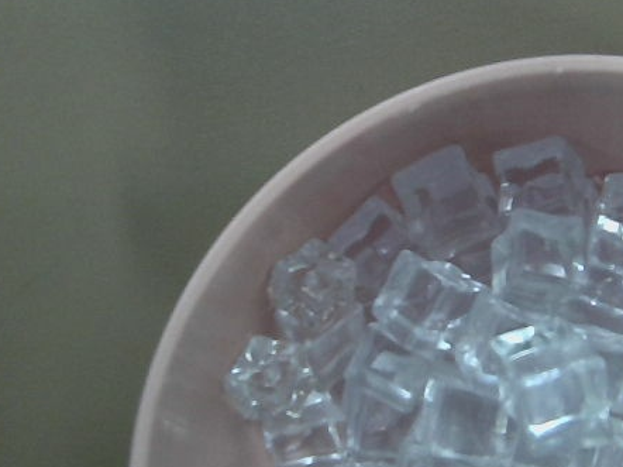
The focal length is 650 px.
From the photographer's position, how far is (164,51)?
237 mm

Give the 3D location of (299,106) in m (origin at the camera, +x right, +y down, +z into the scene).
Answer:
(-0.004, -0.046, 0.235)

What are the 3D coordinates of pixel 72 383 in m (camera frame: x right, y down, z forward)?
(-0.087, 0.055, 0.247)

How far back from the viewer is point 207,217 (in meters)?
0.240

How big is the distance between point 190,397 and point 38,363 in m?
0.110

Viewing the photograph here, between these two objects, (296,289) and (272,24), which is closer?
(296,289)

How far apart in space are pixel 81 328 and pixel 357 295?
0.368 feet

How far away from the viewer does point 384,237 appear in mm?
193

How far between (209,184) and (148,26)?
0.060 metres

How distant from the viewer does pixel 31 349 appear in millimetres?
247

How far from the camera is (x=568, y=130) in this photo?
17.4 centimetres

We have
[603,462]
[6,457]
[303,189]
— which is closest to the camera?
[303,189]

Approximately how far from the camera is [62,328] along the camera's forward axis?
9.69 inches

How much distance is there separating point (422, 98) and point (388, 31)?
0.105 m

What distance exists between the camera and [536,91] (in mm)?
146

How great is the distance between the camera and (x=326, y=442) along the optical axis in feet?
0.640

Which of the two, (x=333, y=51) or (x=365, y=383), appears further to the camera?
(x=333, y=51)

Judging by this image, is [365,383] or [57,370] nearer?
[365,383]

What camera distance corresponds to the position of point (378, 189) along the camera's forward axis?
0.627 ft

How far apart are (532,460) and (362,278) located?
0.070 metres

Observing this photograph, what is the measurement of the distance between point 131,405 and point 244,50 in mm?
136

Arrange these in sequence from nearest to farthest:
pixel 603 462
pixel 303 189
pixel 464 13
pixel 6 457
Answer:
1. pixel 303 189
2. pixel 603 462
3. pixel 464 13
4. pixel 6 457

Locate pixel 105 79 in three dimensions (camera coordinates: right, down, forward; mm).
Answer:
(-73, -55, 239)
